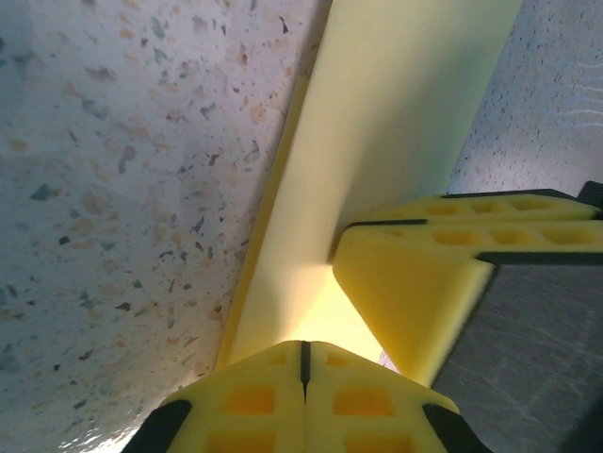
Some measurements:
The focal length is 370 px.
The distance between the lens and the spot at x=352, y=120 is 100 mm.
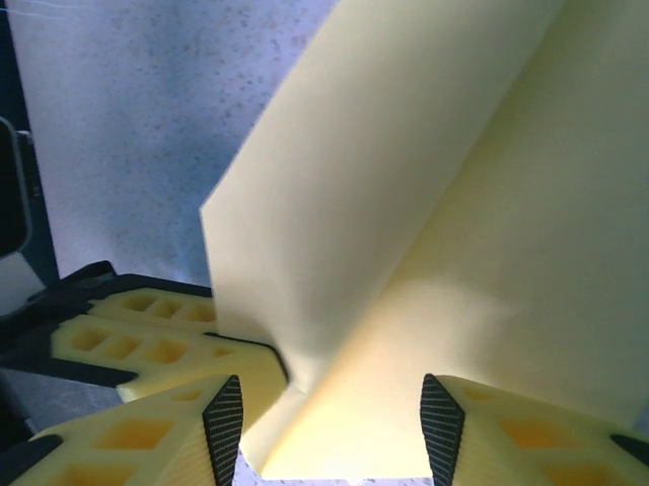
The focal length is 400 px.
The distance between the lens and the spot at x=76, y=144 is 372 mm.
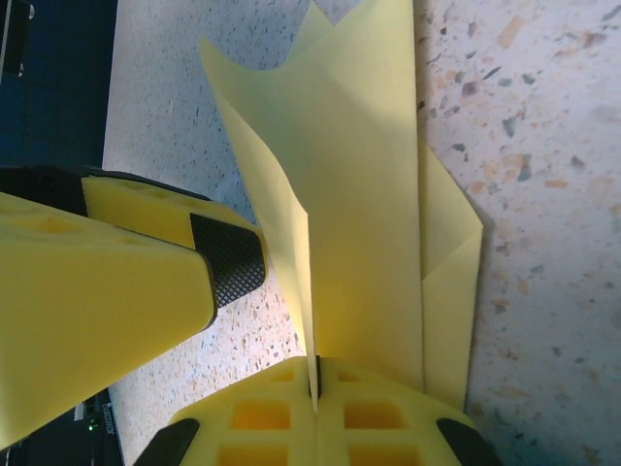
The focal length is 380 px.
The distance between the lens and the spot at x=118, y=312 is 64 mm.
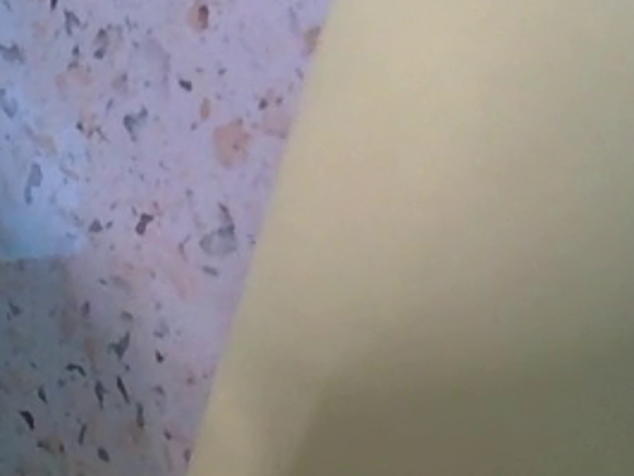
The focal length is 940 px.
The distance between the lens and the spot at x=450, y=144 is 71 mm.
